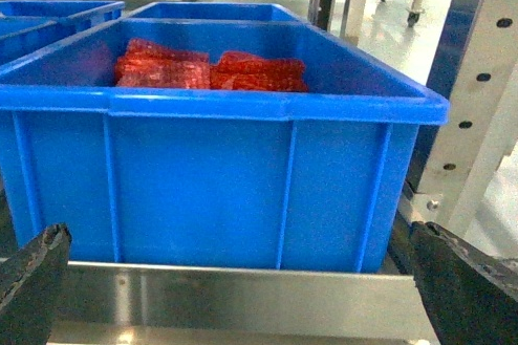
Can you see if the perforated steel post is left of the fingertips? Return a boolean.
False
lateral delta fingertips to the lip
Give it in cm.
Left by 0.9 centimetres.
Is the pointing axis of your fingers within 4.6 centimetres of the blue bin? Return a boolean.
False
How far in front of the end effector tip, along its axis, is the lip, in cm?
19.2 centimetres.
